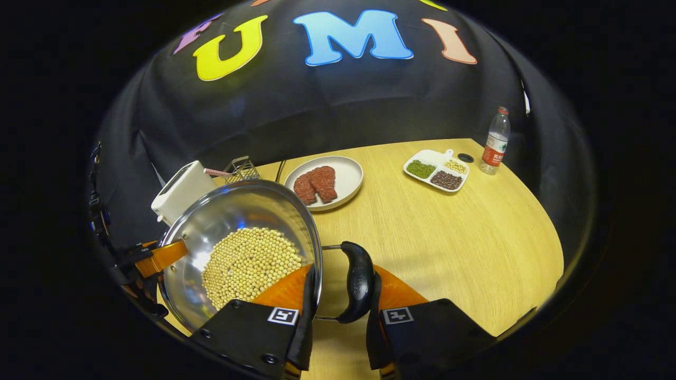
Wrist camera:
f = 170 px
Question: Give the depth of the spot at pixel (317, 264) relative to the camera.
a: 0.074 m
b: 0.030 m
c: 0.047 m
d: 0.117 m
Answer: d

Question: Give the depth of the spot at pixel (328, 123) relative to the camera.
a: 0.536 m
b: 0.352 m
c: 0.815 m
d: 0.232 m
Answer: a

Question: Give the depth of the spot at pixel (335, 300) relative to the camera.
a: 1.001 m
b: 0.209 m
c: 0.458 m
Answer: b

Question: Give the depth of the spot at pixel (244, 116) relative to the camera.
a: 0.491 m
b: 0.244 m
Answer: a

Question: Give the depth of the spot at pixel (274, 77) relative to the camera.
a: 0.668 m
b: 0.393 m
Answer: b

Question: Give the depth of the spot at pixel (270, 126) relative to the camera.
a: 0.534 m
b: 2.290 m
c: 1.105 m
Answer: a

